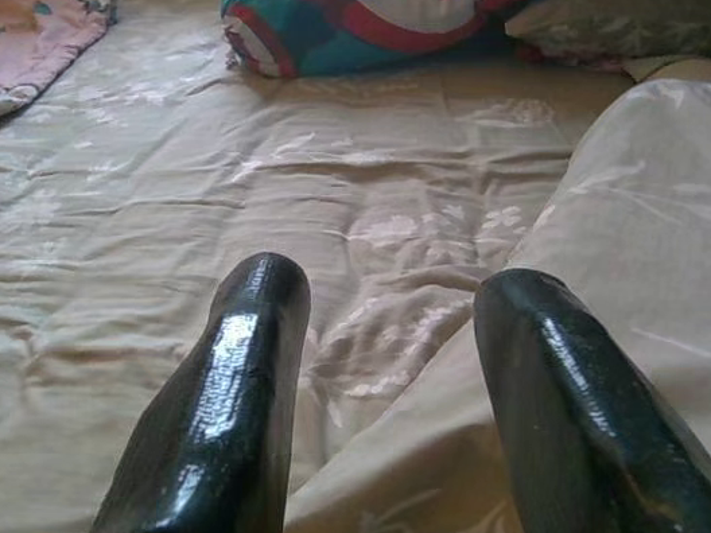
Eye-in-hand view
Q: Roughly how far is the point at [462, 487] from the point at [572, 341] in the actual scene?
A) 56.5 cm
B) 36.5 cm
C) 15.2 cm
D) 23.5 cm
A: D
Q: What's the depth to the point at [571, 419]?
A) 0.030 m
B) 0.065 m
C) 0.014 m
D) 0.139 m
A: B
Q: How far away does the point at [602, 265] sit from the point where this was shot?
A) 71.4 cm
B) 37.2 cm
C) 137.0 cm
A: B
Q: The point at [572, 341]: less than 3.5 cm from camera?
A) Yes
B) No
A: B
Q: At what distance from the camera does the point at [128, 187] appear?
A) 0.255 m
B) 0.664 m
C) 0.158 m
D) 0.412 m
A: B
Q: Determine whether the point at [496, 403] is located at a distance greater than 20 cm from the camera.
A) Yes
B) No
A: B
